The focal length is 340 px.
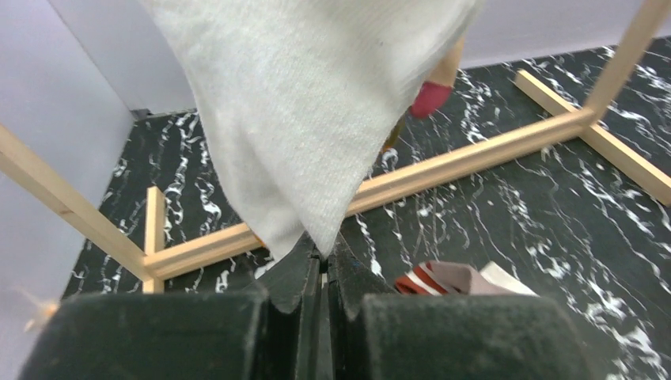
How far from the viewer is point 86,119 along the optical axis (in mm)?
537

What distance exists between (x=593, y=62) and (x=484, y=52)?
0.575 feet

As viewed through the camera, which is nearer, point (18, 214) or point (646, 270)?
point (646, 270)

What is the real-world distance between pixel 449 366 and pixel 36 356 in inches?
1.43

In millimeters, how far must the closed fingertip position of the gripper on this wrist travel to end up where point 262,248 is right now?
287

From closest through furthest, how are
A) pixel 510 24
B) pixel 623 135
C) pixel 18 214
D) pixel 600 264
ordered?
1. pixel 600 264
2. pixel 18 214
3. pixel 623 135
4. pixel 510 24

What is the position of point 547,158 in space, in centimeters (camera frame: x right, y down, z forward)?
(29.2, -4.6, 45.3)

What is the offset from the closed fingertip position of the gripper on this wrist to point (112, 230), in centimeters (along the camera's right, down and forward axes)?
(-21.1, 1.9, 18.4)

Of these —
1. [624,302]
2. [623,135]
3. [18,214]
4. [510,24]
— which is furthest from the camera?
[510,24]

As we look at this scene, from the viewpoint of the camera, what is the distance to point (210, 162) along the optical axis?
52.9cm

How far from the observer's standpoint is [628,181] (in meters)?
0.415

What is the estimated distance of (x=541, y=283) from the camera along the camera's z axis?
353 mm

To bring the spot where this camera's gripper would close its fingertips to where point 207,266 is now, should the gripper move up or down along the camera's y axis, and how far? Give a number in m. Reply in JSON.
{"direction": "down", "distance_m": 0.071}

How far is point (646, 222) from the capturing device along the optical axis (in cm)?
38.0

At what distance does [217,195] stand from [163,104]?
0.911 feet

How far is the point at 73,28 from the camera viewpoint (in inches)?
20.83

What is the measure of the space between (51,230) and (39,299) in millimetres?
87

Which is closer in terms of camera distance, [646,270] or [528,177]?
[646,270]

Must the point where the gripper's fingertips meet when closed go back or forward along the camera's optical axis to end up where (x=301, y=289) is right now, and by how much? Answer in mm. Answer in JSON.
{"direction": "back", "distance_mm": 69}

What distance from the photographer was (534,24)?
21.90 inches

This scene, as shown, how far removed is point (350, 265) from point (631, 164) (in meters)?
0.483

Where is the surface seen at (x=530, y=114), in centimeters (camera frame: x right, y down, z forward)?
(30.2, -11.9, 50.9)

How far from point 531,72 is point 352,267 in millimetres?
624

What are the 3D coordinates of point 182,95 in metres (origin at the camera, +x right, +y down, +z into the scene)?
(-0.271, -0.181, 0.627)

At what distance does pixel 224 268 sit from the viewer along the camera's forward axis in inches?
16.15

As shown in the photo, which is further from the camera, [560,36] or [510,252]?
[560,36]

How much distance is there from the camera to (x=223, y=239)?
0.390 meters
